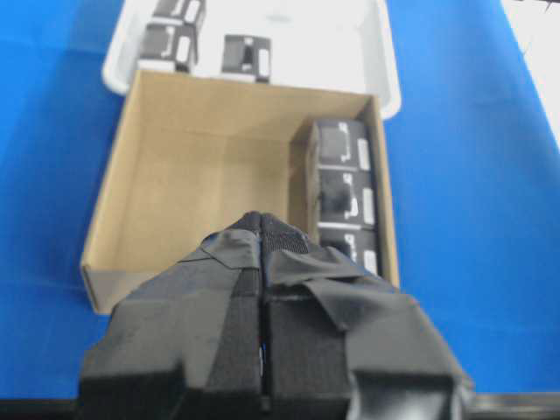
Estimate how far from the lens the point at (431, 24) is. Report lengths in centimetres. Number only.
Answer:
73.9
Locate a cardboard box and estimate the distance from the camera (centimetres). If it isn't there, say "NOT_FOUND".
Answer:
(201, 176), 53.3 centimeters
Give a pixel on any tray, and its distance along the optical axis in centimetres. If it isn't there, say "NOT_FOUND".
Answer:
(386, 52), 63.1 centimeters
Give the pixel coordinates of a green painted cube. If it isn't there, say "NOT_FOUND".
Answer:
NOT_FOUND
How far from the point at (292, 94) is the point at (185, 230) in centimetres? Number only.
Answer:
16.1
